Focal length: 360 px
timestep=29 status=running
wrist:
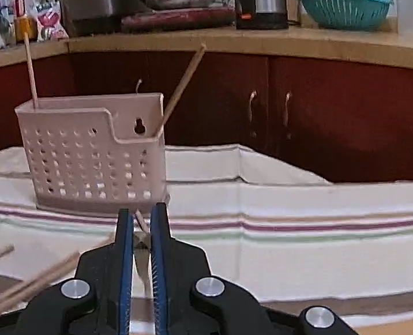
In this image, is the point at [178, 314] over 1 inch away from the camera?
Yes.
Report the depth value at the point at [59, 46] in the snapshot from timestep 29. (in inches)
Its depth is about 41.6 inches.
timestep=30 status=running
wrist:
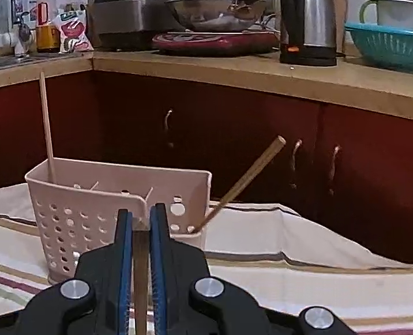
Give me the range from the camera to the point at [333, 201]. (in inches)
Around 27.3 inches.
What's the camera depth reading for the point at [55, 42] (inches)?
49.0 inches from the camera.
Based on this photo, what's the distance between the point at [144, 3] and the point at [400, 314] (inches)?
My estimate is 43.7 inches.
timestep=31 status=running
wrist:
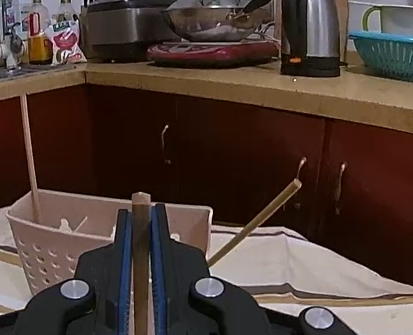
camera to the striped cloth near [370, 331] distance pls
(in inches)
Roughly 13.6 inches.
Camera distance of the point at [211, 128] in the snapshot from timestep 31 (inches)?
About 30.4 inches from the camera.
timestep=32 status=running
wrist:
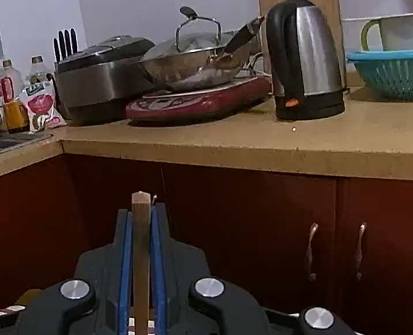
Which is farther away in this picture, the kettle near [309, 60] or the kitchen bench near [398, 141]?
The kettle is deeper.
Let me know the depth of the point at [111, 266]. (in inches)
I'd say 3.5 inches.
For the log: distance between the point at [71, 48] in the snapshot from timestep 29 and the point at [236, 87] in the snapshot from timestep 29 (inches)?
Roughly 24.6 inches in a straight line.
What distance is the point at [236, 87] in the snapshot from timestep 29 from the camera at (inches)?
Maybe 31.4 inches.
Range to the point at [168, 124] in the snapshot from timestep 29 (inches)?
Around 37.8 inches.
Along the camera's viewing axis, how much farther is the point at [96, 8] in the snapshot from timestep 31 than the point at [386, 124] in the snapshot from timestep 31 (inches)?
The point at [96, 8] in the snapshot from timestep 31 is farther by 20.5 inches.
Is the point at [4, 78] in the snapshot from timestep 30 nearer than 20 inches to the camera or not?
No.
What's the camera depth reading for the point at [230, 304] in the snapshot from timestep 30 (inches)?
The depth is 2.9 inches.
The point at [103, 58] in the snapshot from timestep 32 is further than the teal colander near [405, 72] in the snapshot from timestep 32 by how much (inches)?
12.9 inches behind.
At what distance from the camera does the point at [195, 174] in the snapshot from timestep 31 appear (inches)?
About 33.2 inches from the camera.
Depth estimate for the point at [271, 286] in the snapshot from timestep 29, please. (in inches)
It's roughly 13.1 inches from the lens.
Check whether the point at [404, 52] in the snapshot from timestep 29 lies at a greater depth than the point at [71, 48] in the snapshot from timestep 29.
No.
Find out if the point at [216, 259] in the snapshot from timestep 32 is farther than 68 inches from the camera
No.
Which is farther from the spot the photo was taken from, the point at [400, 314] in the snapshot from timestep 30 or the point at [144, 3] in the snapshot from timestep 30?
The point at [144, 3] in the snapshot from timestep 30 is deeper.
